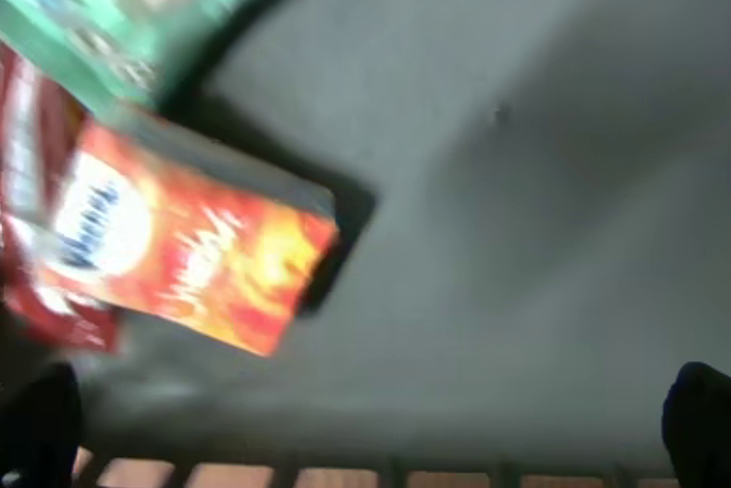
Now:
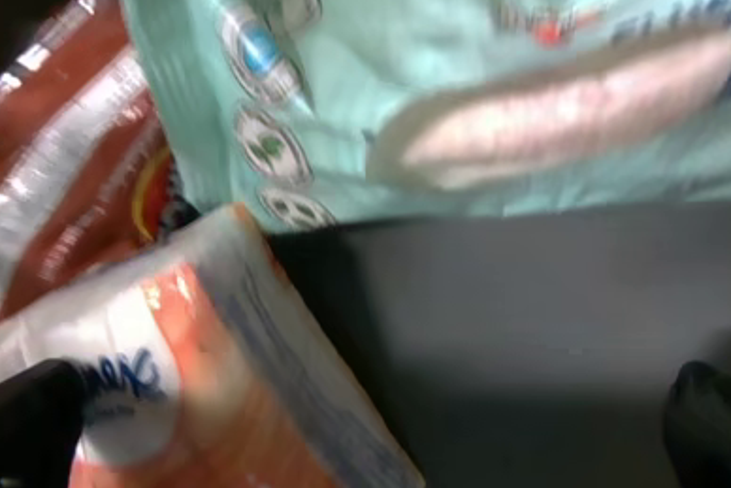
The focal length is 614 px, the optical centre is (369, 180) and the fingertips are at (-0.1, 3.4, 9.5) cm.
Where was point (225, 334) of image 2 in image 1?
[135, 148]
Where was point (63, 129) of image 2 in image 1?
[16, 123]
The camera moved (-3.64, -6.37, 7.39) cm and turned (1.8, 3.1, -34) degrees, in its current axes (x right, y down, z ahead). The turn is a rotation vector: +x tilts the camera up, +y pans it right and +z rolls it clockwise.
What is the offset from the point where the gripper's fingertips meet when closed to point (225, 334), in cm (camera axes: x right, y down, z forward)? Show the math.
Match in image 1: (135, 148)
Lens distortion: small
With the camera's turn undone = (135, 148) rotated by (-1.8, -3.1, 34) degrees = (153, 29)
Parallax in y = 29 - 334 = -305 px
Pixels from centre = 29 - 180 = -151 px
Depth = (focal length · move down - pixels from centre · move ahead) / parallax = (614 · (-6.37) - (-151) · 7.39) / (-305) = (-3911.18 - (-1115.89)) / (-305) = -2795.29 / (-305) = 9.2 cm
Right of the camera = (x - centre x) · depth / focal length = (225 - 369) · 9.2 / 614 = -2.2 cm
Down from the camera = (y - centre y) · depth / focal length = (334 - 180) · 9.2 / 614 = 2.3 cm
From the fingertips = (right, down, depth) - fingertips = (-2.2, 2.3, 9.2) - (-0.1, 3.4, 9.5) = (-2.1, -1.1, -0.3) cm
Would the fingertips close on that exact spot? maybe
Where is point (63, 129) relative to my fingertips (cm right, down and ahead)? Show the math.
Match in image 1: (16, 123)
Lens distortion: small
With the camera's turn undone = (16, 123) rotated by (-1.8, -3.1, 34) degrees = (65, -61)
Parallax in y = -61 - 129 = -190 px
Pixels from centre = -61 - 180 = -241 px
Depth = (focal length · move down - pixels from centre · move ahead) / parallax = (614 · (-6.37) - (-241) · 7.39) / (-190) = (-3911.18 - (-1780.99)) / (-190) = -2130.19 / (-190) = 11.2 cm
Right of the camera = (x - centre x) · depth / focal length = (63 - 369) · 11.2 / 614 = -5.6 cm
Down from the camera = (y - centre y) · depth / focal length = (129 - 180) · 11.2 / 614 = -0.9 cm
From the fingertips = (right, down, depth) - fingertips = (-5.6, -0.9, 11.2) - (-0.1, 3.4, 9.5) = (-5.5, -4.3, 1.7) cm
Would the fingertips close on that exact spot? no
